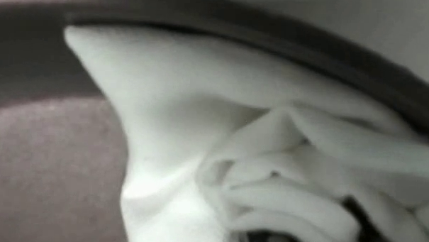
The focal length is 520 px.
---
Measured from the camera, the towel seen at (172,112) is 0.152m away.
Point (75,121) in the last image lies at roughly 0.176m from the camera.
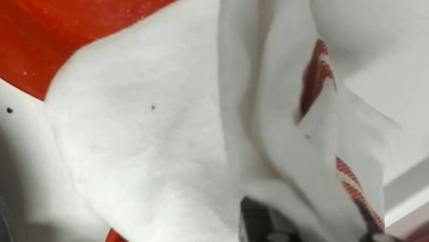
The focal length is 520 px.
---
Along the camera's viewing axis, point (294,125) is 0.149m out.
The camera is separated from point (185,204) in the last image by 0.174m.
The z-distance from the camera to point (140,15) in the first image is 0.137m.
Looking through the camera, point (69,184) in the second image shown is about 0.400m away.
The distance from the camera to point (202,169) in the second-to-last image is 0.155m.
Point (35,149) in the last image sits 0.385m from the camera.
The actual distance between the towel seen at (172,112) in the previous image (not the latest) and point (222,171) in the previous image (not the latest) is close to 0.023m.
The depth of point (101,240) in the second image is 0.424m.
